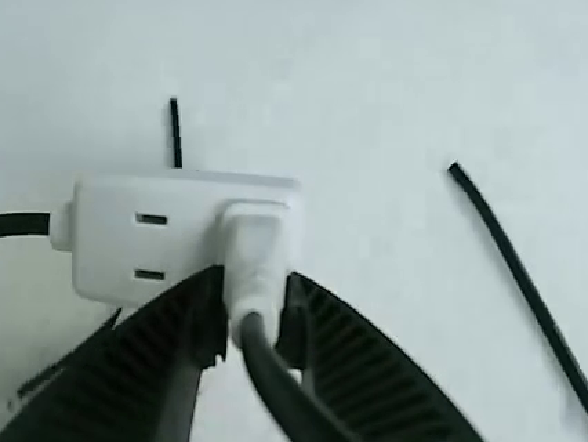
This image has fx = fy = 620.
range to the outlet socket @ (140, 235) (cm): 14.7
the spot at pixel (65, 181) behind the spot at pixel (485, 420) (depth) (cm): 3.2
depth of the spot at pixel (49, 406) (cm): 9.1
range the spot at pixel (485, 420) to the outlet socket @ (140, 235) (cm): 13.1
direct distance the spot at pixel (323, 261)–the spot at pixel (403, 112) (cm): 7.0
